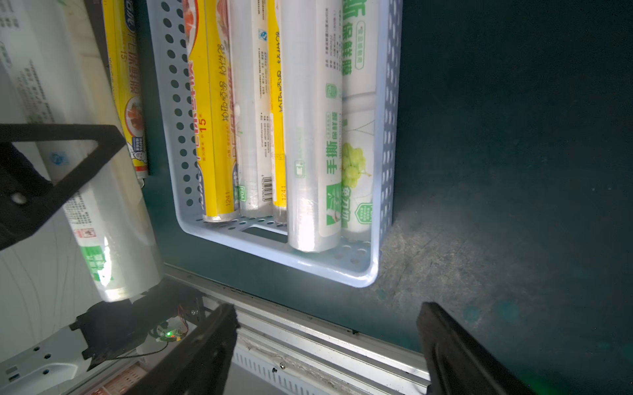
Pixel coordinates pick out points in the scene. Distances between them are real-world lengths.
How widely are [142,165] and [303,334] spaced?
0.418 metres

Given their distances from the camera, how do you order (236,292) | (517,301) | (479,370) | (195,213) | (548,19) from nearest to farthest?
(479,370) → (548,19) → (517,301) → (195,213) → (236,292)

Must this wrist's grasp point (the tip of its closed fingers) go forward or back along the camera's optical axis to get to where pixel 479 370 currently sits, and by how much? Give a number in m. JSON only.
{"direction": "back", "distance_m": 0.033}

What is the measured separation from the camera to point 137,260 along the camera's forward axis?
0.590 ft

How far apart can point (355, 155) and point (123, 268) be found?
0.669ft

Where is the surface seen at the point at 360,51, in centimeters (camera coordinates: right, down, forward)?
(3.1, -10.2, 16.9)

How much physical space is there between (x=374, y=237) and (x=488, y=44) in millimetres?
167

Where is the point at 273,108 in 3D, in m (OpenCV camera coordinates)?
(-0.048, -0.082, 0.228)

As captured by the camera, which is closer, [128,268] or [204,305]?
[128,268]

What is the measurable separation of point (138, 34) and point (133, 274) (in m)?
0.426

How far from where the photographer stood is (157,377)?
0.059 m

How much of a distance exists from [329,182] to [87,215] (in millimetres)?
176

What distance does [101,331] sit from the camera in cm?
34.9

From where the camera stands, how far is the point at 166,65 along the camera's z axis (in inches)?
9.53

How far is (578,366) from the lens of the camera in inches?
7.01

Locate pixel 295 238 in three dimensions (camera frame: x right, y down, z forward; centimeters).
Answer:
(-2.0, 3.4, 18.5)

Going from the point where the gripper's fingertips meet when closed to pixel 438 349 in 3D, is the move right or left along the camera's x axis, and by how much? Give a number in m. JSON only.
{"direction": "right", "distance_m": 0.039}

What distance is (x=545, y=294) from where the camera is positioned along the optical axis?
0.181m

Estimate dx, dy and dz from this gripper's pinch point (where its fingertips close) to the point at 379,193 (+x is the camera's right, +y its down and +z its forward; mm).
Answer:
(34, -52, 51)

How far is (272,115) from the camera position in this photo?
0.230 metres

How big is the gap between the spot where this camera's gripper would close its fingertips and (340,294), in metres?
0.196

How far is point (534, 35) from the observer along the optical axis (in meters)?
0.159

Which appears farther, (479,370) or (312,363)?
(312,363)

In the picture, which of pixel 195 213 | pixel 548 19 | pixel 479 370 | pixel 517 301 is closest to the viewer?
pixel 479 370

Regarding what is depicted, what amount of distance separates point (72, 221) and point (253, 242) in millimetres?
130

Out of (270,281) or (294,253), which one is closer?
(294,253)

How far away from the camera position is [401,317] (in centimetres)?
24.4
